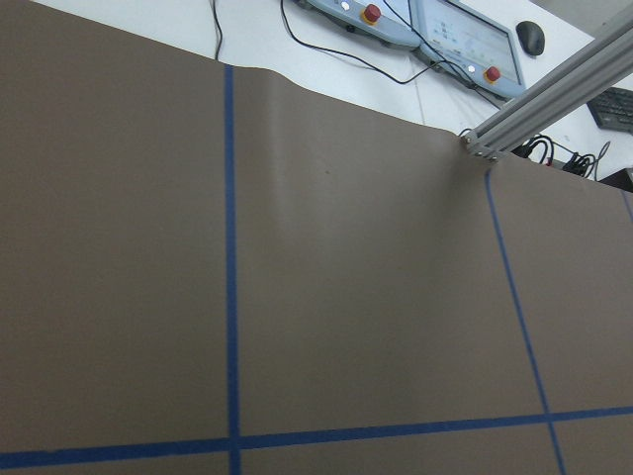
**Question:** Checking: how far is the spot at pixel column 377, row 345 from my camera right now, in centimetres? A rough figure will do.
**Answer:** It's roughly 48 centimetres from the lens.

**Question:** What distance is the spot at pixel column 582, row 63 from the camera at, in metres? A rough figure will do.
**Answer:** Approximately 0.55 metres.

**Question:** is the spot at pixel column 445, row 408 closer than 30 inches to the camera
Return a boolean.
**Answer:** True

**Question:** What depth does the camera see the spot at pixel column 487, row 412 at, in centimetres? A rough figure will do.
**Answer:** That's 52 centimetres.

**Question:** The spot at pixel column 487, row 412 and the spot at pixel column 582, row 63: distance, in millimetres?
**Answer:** Around 426 millimetres, point to point.

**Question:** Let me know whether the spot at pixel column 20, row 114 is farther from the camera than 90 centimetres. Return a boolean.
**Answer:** False

